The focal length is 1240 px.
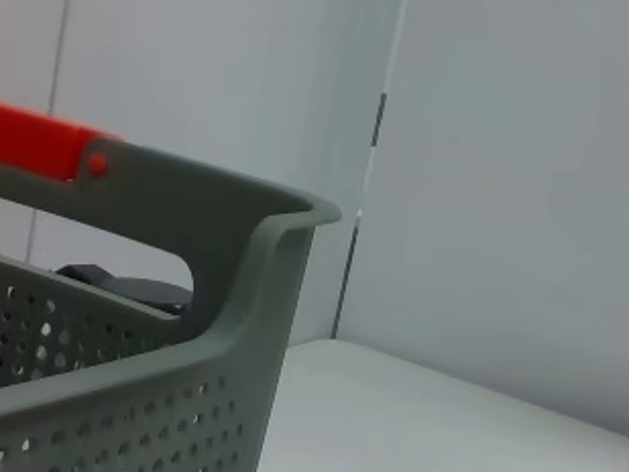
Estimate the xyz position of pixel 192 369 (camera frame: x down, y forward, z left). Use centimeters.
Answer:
(3.8, 35.0, 3.5)

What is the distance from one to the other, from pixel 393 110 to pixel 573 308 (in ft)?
0.701

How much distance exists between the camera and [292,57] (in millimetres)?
878

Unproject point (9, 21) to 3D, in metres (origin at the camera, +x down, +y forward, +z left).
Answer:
(-0.108, 0.634, 0.154)

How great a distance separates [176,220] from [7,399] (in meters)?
0.202

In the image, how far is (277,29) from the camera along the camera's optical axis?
852mm

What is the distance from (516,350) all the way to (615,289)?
0.093 meters

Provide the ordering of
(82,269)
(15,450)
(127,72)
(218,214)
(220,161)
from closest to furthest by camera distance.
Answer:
(15,450), (218,214), (82,269), (127,72), (220,161)

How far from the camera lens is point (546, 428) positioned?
0.909 meters

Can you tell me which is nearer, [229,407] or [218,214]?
[229,407]

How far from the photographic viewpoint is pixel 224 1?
0.790 metres

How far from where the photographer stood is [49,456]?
31.4cm

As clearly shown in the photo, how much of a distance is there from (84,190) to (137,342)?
67mm

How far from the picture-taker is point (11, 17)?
0.635 meters

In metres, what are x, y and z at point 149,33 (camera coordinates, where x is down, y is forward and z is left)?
(-0.119, 0.733, 0.096)

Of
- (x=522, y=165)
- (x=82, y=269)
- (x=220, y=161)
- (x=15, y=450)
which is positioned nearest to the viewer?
(x=15, y=450)

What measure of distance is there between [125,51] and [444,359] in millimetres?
411

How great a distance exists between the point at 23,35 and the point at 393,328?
0.467 metres

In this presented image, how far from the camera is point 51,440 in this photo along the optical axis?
0.315m

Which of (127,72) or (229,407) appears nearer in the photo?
(229,407)

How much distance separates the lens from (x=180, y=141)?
0.786 meters

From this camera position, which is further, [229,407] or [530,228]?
[530,228]

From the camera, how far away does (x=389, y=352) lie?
102.2 centimetres
